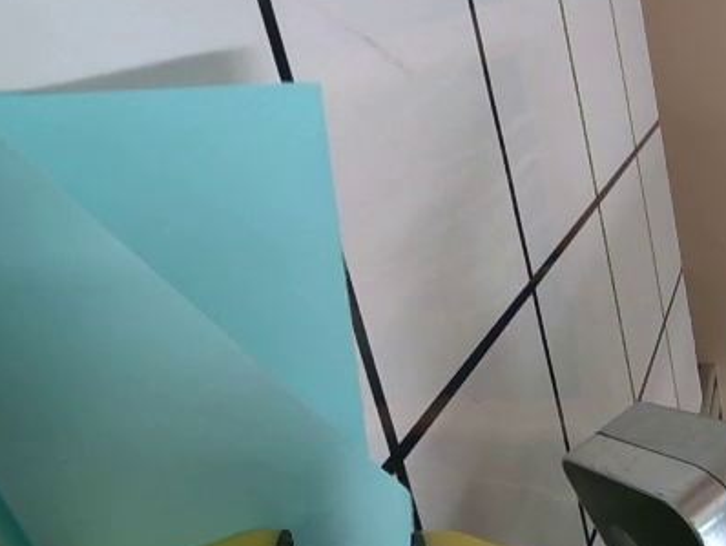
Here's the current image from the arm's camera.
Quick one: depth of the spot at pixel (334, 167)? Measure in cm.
About 14.0cm from the camera.

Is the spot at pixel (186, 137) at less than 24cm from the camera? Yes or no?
Yes

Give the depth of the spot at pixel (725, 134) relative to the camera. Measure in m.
It's roughly 0.514m from the lens.

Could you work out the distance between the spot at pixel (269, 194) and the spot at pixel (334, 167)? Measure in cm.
About 2.7cm, straight-line.

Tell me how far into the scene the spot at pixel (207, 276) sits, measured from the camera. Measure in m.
Its depth is about 0.103m.

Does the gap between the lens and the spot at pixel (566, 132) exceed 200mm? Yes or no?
Yes

